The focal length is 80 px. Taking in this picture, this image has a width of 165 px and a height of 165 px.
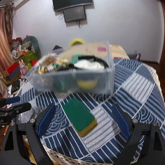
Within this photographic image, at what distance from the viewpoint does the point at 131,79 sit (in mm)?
184

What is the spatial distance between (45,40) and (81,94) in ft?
5.850

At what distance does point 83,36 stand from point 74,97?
4.918ft

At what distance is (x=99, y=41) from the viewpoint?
4.570 ft

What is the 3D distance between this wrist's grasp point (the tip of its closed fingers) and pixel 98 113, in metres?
0.046

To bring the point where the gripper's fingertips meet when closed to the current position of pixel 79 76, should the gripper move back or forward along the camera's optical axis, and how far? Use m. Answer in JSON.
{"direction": "forward", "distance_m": 0.024}

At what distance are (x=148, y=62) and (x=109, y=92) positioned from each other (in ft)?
7.079

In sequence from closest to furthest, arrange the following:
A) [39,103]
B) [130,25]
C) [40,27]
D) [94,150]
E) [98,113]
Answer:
[94,150] → [98,113] → [39,103] → [130,25] → [40,27]

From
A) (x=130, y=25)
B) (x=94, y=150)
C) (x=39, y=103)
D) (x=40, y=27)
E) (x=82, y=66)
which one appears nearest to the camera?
(x=94, y=150)

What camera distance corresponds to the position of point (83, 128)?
110mm

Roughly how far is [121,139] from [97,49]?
269 mm

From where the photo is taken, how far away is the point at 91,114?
126 millimetres

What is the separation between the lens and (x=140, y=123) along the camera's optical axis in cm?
5.9

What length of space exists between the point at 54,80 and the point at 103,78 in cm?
11.1

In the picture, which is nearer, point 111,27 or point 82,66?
point 82,66

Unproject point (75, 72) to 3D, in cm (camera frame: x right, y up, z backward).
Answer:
(-1.2, 1.9, -14.5)

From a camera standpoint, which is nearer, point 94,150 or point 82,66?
point 94,150

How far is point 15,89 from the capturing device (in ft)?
1.862

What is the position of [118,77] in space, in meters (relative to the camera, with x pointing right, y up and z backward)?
(0.100, 0.014, -0.203)

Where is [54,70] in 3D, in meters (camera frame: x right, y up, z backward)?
(-0.069, 0.030, -0.183)

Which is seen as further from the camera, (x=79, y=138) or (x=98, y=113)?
(x=98, y=113)

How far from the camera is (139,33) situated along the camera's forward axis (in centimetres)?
108.3

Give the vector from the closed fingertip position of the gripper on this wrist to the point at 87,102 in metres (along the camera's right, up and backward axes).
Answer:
(0.010, -0.007, -0.049)

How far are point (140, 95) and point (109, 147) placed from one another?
134mm

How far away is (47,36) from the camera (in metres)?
1.373

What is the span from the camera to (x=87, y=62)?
0.651 ft

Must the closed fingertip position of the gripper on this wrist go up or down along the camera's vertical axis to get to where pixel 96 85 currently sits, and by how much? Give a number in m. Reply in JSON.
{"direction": "up", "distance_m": 0.034}
